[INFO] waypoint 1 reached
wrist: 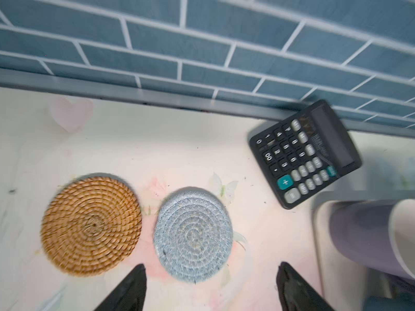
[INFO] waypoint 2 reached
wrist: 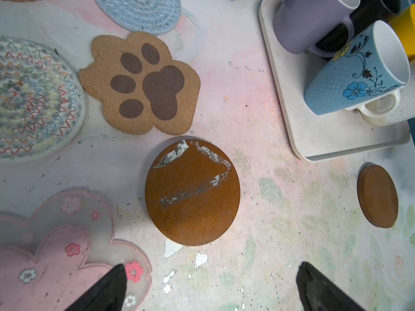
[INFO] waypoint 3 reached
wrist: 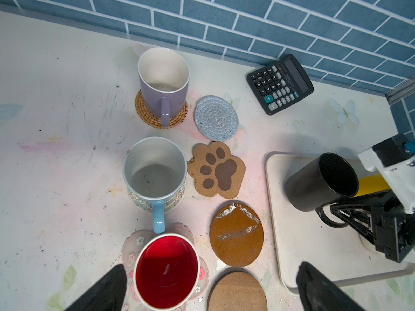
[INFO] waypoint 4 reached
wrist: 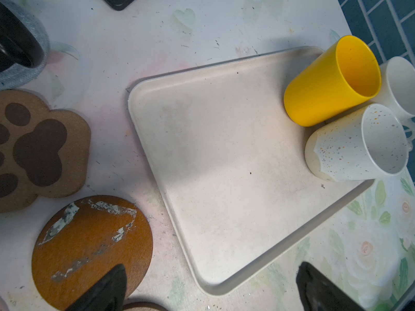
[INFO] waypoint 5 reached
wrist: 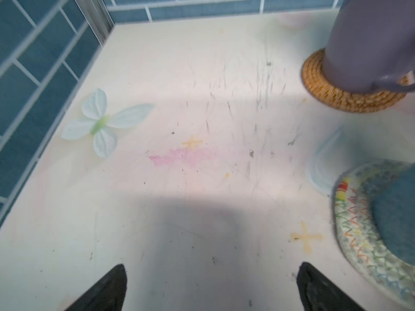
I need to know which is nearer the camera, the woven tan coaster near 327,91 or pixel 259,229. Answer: pixel 259,229
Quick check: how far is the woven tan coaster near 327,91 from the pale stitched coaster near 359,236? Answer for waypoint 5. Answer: 150 mm
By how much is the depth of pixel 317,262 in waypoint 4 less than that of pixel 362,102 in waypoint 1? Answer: 58 mm
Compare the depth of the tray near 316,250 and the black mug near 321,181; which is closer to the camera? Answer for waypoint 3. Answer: the black mug
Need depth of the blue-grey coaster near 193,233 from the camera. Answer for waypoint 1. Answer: 223 mm
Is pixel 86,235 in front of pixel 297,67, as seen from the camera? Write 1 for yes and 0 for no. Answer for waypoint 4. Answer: 1
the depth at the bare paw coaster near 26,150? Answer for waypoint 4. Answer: 187 mm
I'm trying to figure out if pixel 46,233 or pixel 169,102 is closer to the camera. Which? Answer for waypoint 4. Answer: pixel 46,233
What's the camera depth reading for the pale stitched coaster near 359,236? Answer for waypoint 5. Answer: 131 mm
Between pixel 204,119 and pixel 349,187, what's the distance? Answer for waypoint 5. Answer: 157 mm
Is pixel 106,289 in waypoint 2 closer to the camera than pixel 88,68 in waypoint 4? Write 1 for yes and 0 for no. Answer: 1
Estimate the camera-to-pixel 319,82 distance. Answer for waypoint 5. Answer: 214 mm
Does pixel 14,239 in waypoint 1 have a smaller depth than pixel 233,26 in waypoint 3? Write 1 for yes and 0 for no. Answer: 1
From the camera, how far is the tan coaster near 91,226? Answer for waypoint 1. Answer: 203 mm
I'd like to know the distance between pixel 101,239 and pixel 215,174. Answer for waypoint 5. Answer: 119 mm
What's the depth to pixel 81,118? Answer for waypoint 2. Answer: 173 mm
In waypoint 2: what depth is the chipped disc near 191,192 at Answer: 190 mm
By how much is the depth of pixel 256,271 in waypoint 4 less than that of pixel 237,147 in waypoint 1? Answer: 52 mm
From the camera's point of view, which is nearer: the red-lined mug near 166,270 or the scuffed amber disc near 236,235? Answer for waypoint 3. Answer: the red-lined mug
